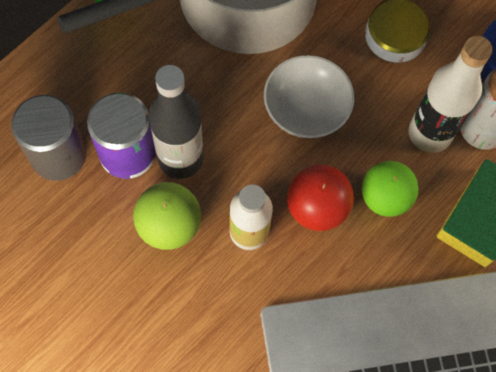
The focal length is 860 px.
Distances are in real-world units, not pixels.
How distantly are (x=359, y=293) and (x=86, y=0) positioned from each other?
1.816ft

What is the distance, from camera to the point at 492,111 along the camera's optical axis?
1045 millimetres

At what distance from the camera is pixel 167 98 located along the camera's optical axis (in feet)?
3.052

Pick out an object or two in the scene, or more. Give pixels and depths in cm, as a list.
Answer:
- bottle (450, 98): 100.4 cm

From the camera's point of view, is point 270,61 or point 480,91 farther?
point 270,61

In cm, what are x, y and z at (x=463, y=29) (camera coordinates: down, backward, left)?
(-21.8, -120.7, -30.1)

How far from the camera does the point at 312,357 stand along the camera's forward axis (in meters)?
1.038

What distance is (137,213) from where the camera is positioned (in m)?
1.041

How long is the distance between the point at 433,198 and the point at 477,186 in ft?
0.199

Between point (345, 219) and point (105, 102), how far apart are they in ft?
1.073

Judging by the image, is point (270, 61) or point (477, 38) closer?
point (477, 38)

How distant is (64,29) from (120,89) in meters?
0.148

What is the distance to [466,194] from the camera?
108.3cm

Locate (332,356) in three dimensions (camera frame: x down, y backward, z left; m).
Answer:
(0.205, -1.039, -0.102)

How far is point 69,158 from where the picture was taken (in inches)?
42.01

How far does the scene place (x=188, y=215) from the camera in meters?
1.036

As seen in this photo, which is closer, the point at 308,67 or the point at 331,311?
the point at 331,311

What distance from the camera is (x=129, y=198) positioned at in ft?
3.649
